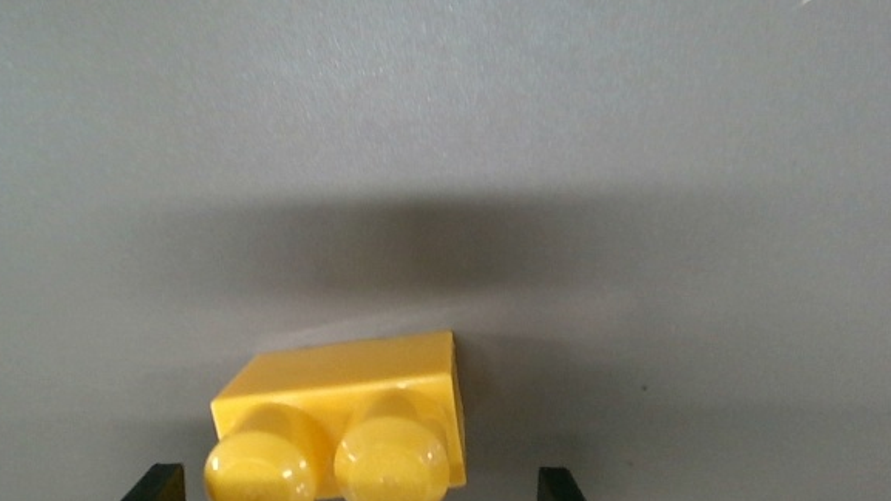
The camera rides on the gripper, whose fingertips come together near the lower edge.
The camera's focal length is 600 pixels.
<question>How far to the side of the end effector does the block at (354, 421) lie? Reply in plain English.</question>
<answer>The left/right displacement of the block at (354, 421) relative to the tool tip is 0.2 cm left.</answer>
